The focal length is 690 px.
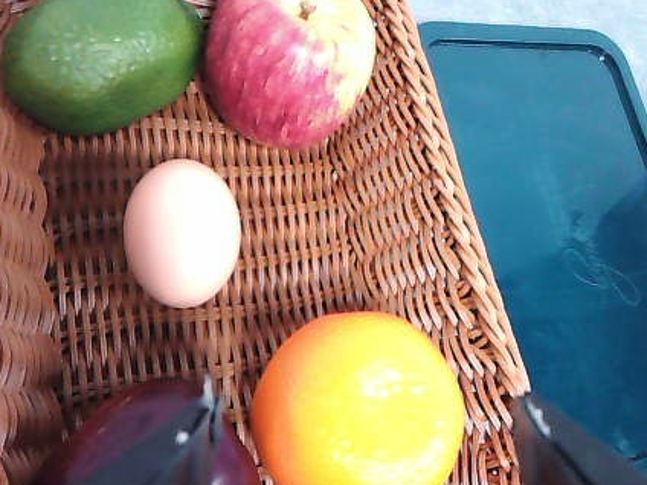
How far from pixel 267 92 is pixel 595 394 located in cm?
22.5

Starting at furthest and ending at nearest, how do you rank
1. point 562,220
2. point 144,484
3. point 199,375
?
point 562,220 > point 199,375 > point 144,484

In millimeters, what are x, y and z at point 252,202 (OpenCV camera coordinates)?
(-32, -19, 321)

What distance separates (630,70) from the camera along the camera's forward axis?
0.45m

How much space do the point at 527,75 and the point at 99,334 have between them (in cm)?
29.3

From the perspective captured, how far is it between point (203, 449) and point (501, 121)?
1.084 ft

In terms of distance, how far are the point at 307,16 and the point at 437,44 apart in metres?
0.15

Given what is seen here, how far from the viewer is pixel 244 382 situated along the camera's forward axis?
0.952 ft

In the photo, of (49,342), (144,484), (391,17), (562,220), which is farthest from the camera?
(562,220)

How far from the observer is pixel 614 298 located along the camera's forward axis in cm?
37.8

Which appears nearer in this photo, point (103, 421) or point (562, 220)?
point (103, 421)

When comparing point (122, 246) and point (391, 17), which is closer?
point (122, 246)

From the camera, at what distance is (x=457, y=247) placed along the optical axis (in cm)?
28.7

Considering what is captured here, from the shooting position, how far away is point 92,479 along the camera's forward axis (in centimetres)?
9.7

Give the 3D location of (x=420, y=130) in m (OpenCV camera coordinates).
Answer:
(0.043, -0.050, 0.306)

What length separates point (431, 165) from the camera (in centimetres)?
30.0

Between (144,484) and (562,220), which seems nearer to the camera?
(144,484)

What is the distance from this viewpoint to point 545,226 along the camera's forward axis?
0.38 metres

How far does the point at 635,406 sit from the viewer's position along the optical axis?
1.165 feet

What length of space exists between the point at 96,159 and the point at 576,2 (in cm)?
34.3

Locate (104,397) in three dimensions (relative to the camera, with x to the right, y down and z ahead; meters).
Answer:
(-0.083, 0.059, 0.272)

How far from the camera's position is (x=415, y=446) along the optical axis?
0.24m

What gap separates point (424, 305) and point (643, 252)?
17.9cm
